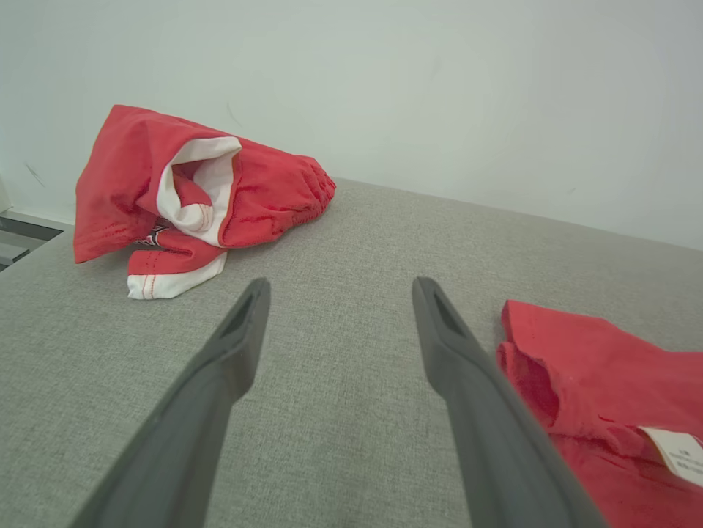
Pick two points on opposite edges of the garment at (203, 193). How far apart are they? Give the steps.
Physical size ≈ 12.0 cm
Edge pixels: (172, 296), (222, 132)
Apparent size = √((222 - 172)² + (296 - 132)²) = 171 px
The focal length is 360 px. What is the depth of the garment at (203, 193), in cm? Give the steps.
Depth = focal length · physical size / apparent size = 360 · 12.0 / 171 = 25.3 cm
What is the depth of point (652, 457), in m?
0.18
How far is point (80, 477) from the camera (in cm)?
15.8
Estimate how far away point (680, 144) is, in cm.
50.6
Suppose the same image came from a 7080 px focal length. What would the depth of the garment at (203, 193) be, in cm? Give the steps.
Depth = focal length · physical size / apparent size = 7080 · 12.0 / 171 = 496.8 cm
